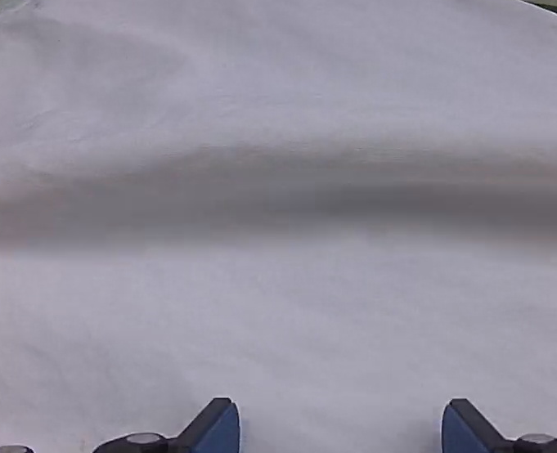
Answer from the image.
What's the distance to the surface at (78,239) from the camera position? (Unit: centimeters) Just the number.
18.6
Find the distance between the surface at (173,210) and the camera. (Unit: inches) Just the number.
7.3
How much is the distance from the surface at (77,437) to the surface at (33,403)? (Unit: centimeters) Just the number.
1.8
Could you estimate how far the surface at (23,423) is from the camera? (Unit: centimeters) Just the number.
15.9
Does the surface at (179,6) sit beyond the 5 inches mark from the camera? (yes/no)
yes
